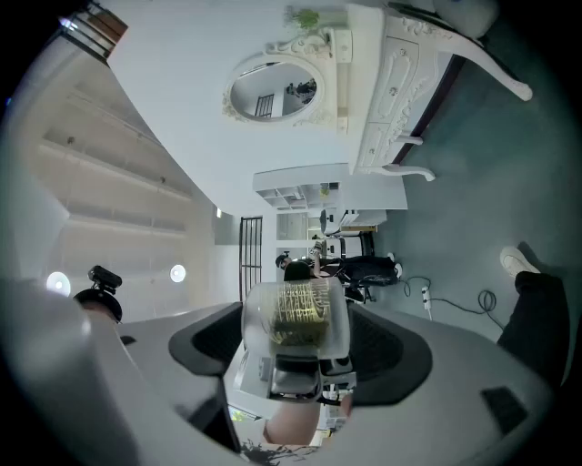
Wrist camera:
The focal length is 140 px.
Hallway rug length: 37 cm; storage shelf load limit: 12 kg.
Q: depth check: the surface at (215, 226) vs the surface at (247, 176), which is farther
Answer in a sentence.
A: I think the surface at (215, 226).
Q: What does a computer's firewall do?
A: It monitors network traffic and blocks connections that break its security rules.
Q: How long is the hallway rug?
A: 37 cm
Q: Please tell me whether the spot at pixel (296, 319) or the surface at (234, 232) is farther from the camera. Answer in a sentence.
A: The surface at (234, 232) is deeper.
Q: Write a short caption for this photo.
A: A gripper holds a clear container with yellowish contents in a white room with an ornate dressing table, seen sideways.
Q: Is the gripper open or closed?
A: Closed around an object
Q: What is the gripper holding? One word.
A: Container
